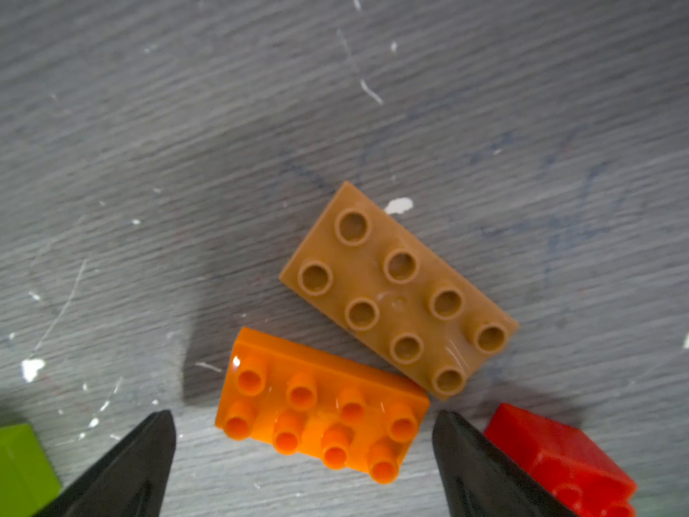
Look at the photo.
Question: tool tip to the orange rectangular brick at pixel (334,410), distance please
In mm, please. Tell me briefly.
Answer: Looks like 12 mm.

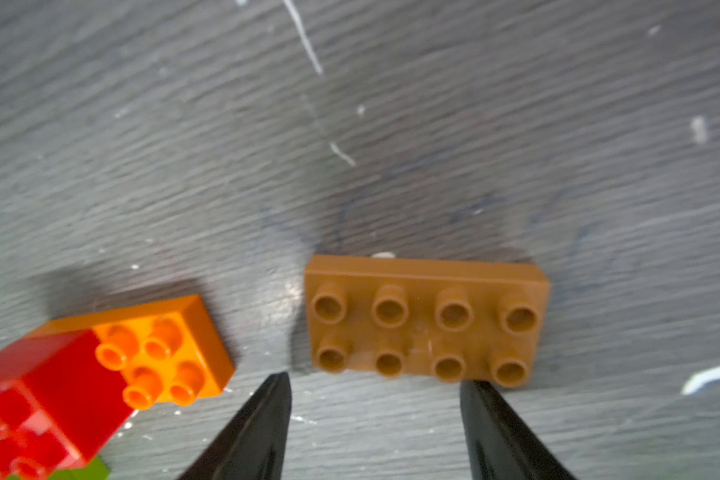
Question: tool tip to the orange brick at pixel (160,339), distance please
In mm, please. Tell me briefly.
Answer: Looks like 70 mm.

